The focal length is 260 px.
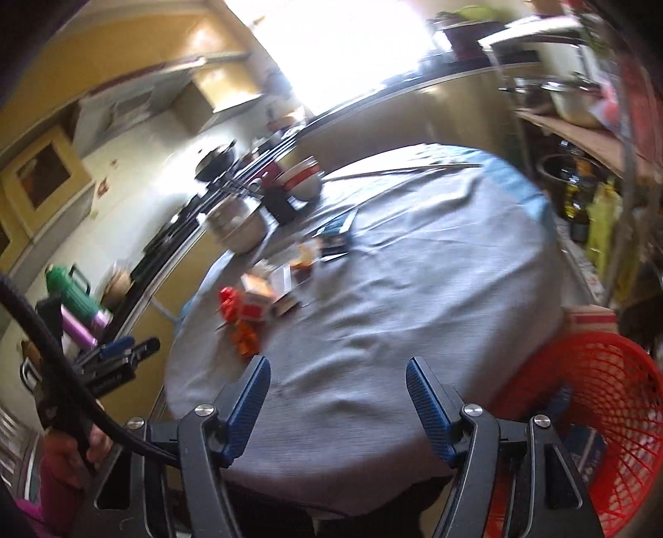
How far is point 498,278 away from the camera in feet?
0.717

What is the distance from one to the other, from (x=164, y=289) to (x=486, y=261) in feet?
2.858

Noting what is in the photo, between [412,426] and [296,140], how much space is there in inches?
69.51

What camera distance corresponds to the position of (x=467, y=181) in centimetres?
36.2

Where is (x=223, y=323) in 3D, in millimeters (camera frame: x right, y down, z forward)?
(-228, 63, 481)

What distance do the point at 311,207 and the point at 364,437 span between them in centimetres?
60.0

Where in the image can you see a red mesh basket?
(601, 414)

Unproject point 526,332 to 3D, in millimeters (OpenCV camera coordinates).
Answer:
(171, 37, 181)

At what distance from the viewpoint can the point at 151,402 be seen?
594mm

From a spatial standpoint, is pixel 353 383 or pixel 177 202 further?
pixel 177 202

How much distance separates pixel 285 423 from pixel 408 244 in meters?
0.277

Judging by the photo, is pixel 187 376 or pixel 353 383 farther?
pixel 187 376

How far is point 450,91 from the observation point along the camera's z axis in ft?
3.293

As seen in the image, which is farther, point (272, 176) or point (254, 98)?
point (254, 98)

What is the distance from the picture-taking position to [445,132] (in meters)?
1.200

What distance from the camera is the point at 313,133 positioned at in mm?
1462

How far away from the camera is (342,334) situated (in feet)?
0.967

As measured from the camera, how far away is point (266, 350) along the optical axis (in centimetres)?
34.9
